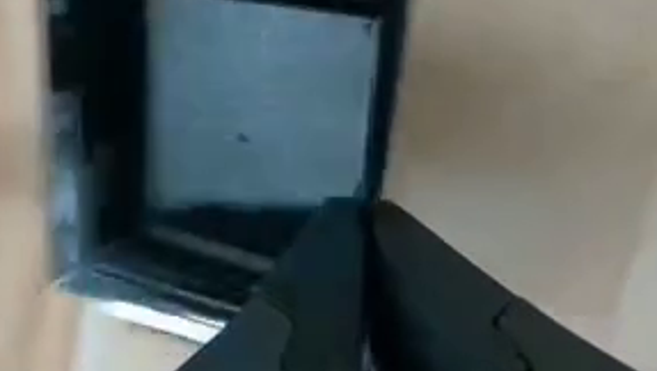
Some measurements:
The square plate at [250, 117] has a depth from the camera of 5.2 inches.
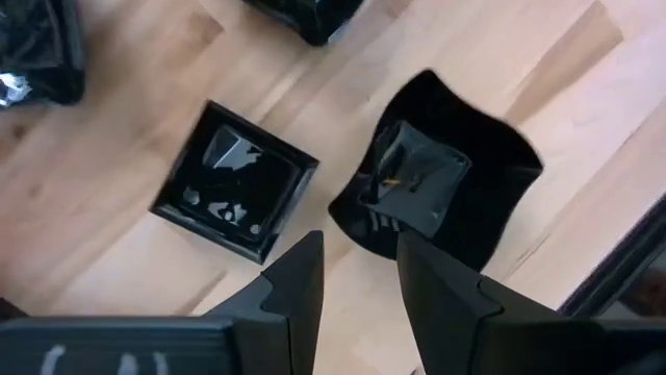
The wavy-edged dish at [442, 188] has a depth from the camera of 7.1 inches.
